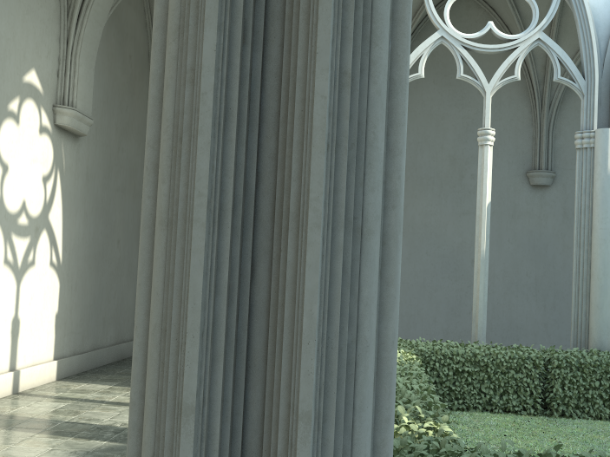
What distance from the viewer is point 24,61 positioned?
405 inches

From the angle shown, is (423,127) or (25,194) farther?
(423,127)

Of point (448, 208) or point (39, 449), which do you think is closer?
point (39, 449)

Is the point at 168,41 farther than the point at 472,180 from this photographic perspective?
No

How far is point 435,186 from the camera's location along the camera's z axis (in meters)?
15.6

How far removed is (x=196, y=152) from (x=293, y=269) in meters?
0.55

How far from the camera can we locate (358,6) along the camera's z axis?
2.86m

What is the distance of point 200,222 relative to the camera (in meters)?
2.74

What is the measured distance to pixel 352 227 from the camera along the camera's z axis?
2.87 meters

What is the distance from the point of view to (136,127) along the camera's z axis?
15120 mm

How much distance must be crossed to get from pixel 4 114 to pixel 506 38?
23.4 feet

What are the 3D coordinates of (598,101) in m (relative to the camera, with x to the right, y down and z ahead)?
(4.35, -1.88, 11.40)

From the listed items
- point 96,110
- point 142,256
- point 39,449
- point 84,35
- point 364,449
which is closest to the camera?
point 364,449

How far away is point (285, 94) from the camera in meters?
2.92

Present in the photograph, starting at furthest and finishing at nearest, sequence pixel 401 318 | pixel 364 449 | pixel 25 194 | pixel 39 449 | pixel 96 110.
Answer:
pixel 401 318 → pixel 96 110 → pixel 25 194 → pixel 39 449 → pixel 364 449

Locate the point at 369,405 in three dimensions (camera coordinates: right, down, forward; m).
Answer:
(0.24, 0.66, 2.86)

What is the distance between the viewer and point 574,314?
11.1 m

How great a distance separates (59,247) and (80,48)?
9.88ft

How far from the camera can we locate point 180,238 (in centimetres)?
282

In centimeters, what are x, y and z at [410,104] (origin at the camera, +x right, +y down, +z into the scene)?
(216, -253, 1571)

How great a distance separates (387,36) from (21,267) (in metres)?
8.65

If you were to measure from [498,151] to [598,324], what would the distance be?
5.55m

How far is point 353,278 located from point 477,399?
798 centimetres
